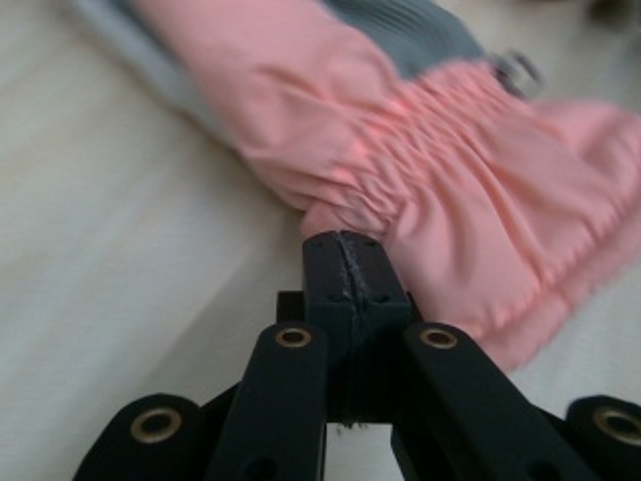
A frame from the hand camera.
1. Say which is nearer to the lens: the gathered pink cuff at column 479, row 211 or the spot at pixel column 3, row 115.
the gathered pink cuff at column 479, row 211
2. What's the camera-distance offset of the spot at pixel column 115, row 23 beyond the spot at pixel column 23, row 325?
0.036 m
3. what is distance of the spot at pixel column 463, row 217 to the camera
0.112 m
